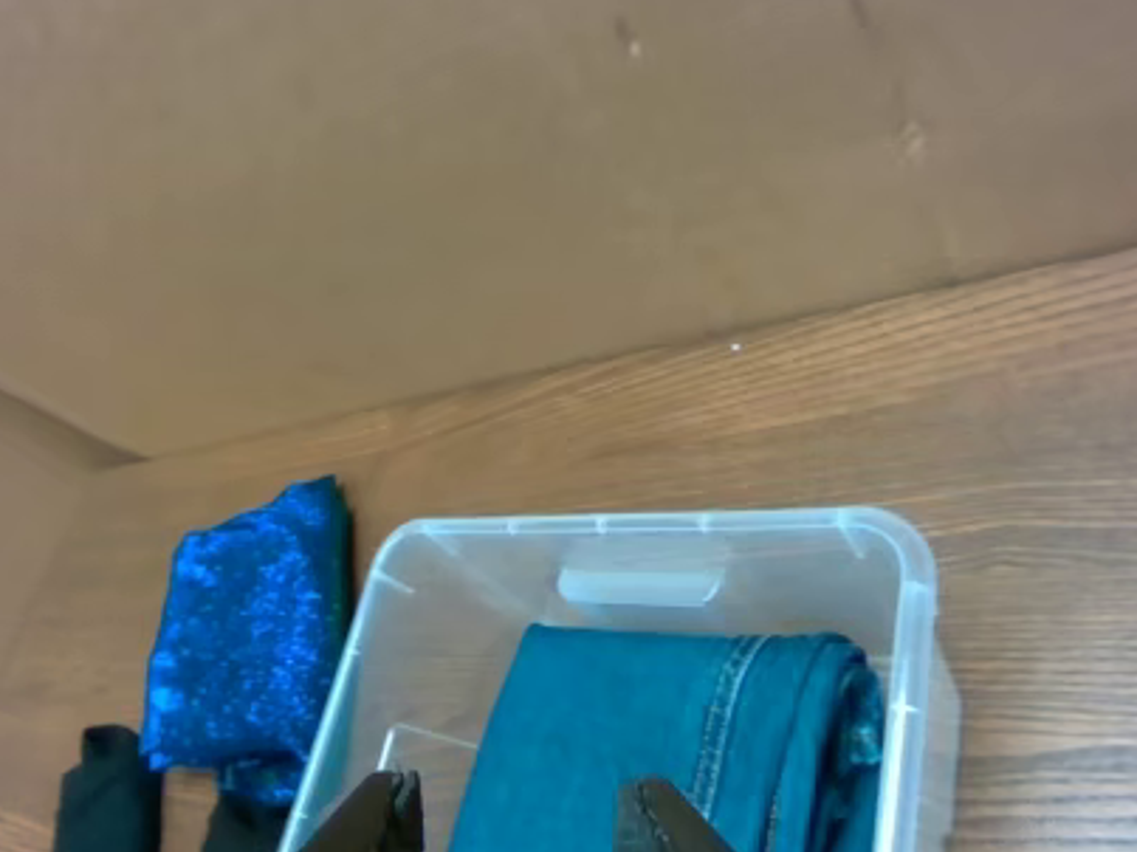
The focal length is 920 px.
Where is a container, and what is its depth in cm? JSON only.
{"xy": [794, 571], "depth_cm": 36.7}
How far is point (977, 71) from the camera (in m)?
0.411
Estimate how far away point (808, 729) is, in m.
0.365
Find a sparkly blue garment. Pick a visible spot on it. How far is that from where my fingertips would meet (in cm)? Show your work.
Where the fingertips would meet: at (511, 823), depth ≈ 9.5 cm
Sparkly blue garment: at (260, 571), depth ≈ 67.4 cm
Forward = object depth - fingertip depth = 67.4 - 9.5 = 57.9 cm
Right of the fingertips ≈ -18.6 cm
Down from the fingertips ≈ 2.7 cm
Total distance = √(forward² + right² + down²) = √(57.9² + (-18.6)² + 2.7²) = 60.9 cm
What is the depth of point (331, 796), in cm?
44.1
